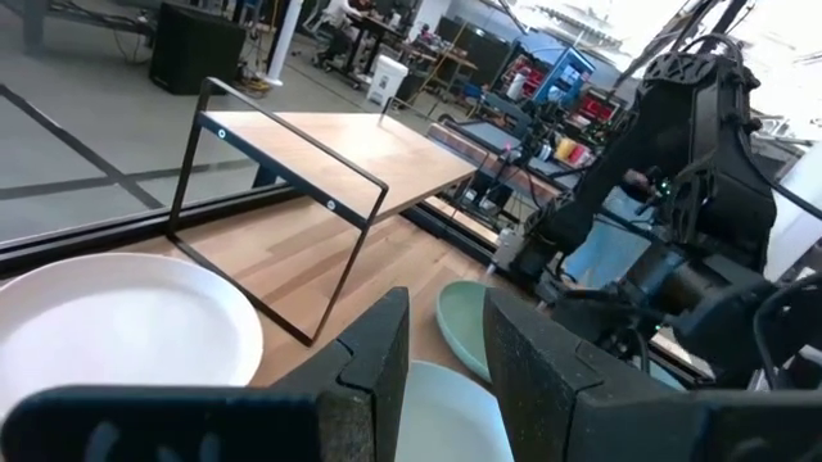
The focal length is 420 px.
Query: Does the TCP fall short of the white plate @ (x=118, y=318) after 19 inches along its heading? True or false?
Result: false
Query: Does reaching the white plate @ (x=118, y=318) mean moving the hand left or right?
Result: left
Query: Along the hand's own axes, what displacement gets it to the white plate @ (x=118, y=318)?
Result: left by 10.0 inches / down by 5.0 inches / forward by 7.8 inches
